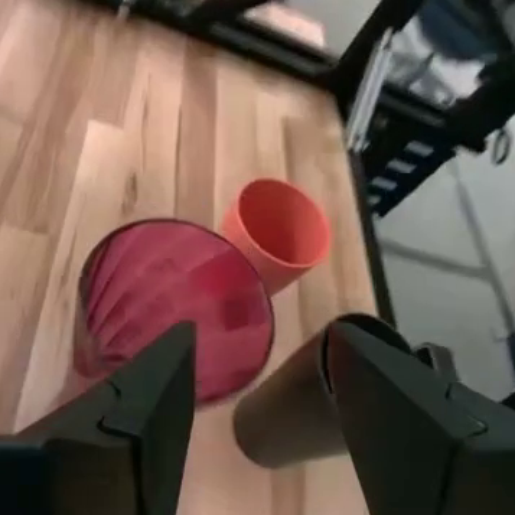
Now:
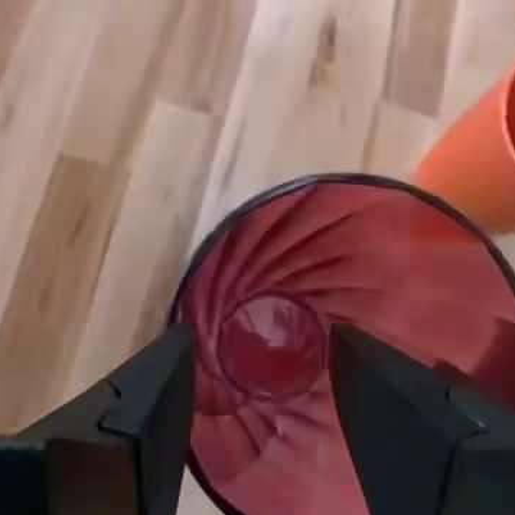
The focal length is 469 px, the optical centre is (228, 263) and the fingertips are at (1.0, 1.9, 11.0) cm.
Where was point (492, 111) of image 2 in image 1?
[232, 215]
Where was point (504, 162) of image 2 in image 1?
[248, 245]
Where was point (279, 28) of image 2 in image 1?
[96, 179]
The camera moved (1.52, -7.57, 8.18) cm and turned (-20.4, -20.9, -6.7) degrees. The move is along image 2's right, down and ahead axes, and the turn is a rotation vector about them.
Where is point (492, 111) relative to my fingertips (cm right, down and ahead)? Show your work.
In image 1: (232, 215)
Lens distortion: small
With the camera's turn undone = (232, 215) rotated by (20.4, 20.9, 6.7) degrees = (443, 31)
Parallax in y = 31 − 111 = -80 px
Pixels from centre = 31 − 263 = -232 px
Depth = (focal length × move down − pixels from centre × move ahead) ÷ parallax = (469 × (-7.57) − (-232) × 8.18) ÷ (-80) = (-3550.33 − (-1897.76)) ÷ (-80) = -1652.57 ÷ (-80) = 20.7 cm
Right of the camera ≈ 11.9 cm
Down from the camera ≈ -6.8 cm
From the fingertips = (right, down, depth) − fingertips = (11.9, -6.8, 20.7) − (1.0, 1.9, 11.0) = (10.9, -8.7, 9.7) cm
If I closed now, would that point be between the fingertips? no
